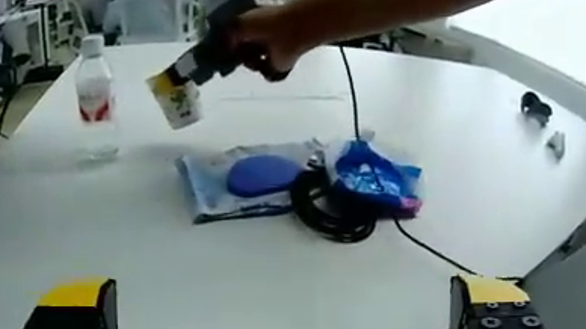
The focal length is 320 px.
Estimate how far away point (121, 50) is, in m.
1.001
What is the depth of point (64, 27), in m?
3.815
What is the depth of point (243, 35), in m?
0.330
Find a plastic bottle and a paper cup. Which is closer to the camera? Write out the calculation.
Plastic bottle: pixel (92, 77), depth ≈ 36.7 cm
Paper cup: pixel (178, 103), depth ≈ 41.3 cm
Depths: 36.7 < 41.3
Closer to the camera: plastic bottle
